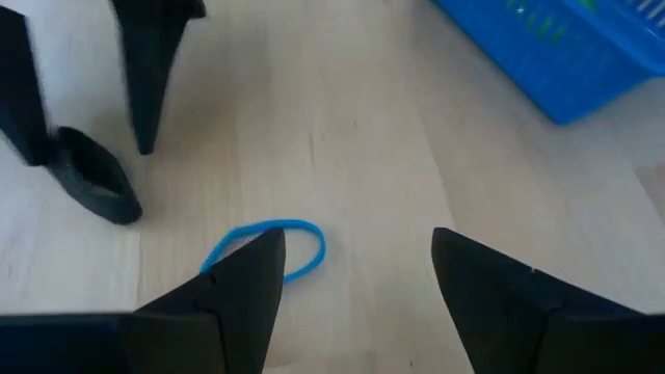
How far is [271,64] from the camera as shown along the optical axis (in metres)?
0.19

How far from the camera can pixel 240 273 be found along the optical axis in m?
0.07

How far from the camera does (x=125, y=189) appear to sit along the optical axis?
148 millimetres

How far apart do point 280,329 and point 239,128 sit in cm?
9.9

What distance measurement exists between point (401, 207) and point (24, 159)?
16.7 cm

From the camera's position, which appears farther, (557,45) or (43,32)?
(43,32)

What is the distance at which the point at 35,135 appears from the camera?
0.15 meters

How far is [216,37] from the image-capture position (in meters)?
0.20

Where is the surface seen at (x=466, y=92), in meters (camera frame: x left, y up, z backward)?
(-0.073, 0.049, -0.182)

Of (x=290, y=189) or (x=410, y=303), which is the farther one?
(x=290, y=189)

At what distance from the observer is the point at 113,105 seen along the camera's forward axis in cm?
18.1

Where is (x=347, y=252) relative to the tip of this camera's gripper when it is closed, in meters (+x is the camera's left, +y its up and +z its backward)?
(0.003, -0.012, -0.039)

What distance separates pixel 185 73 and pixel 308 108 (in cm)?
7.4

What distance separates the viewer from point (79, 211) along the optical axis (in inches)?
6.19

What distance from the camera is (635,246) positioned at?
14.8 centimetres

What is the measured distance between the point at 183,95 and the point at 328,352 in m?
0.15

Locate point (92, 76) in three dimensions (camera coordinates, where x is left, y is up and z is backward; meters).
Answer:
(0.135, 0.061, -0.189)

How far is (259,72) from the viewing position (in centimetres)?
18.9

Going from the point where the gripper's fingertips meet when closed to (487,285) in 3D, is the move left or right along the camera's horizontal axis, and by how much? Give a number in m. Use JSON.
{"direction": "right", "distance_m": 0.025}

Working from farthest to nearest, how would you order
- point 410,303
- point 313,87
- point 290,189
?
1. point 313,87
2. point 290,189
3. point 410,303

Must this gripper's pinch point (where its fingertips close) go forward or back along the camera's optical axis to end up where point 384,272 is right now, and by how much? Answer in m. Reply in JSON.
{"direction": "forward", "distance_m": 0.035}

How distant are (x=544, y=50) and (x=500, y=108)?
1.37 inches

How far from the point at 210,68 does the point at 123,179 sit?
79 mm

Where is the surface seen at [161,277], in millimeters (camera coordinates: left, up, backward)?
(73, -40, -145)

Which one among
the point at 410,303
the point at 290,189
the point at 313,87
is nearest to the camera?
the point at 410,303

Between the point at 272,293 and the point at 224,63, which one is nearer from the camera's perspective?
the point at 272,293

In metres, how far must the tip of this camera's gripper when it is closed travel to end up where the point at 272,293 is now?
0.03
